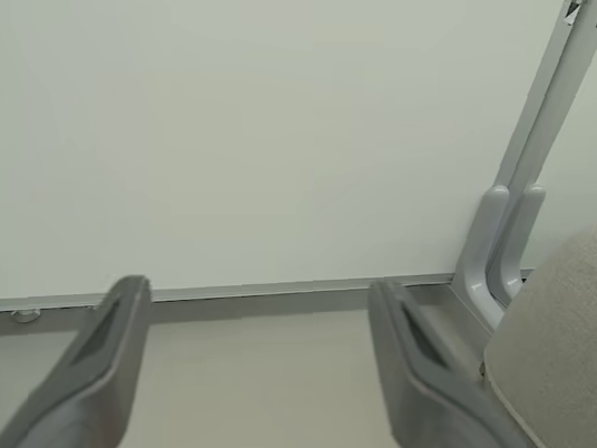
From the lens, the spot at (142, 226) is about 69.9cm away.
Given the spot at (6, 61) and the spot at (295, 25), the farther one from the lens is the spot at (295, 25).
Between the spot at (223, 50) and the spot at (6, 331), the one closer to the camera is the spot at (223, 50).
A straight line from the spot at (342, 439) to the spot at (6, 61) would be 60.1cm long.
